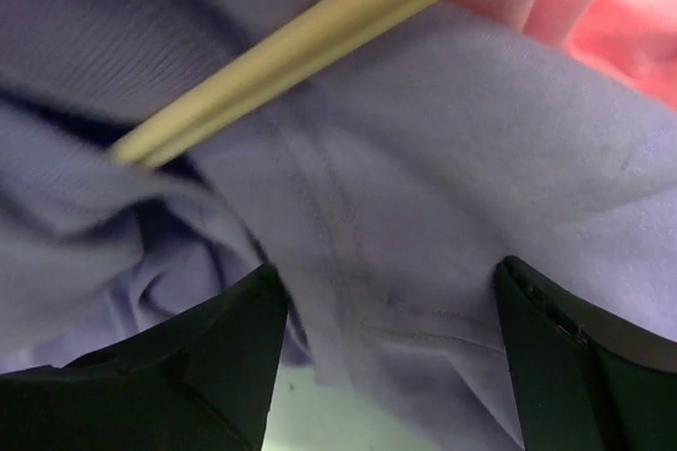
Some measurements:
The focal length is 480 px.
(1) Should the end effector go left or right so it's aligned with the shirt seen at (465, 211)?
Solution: Right
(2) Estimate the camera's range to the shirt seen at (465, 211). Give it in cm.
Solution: About 12.8 centimetres
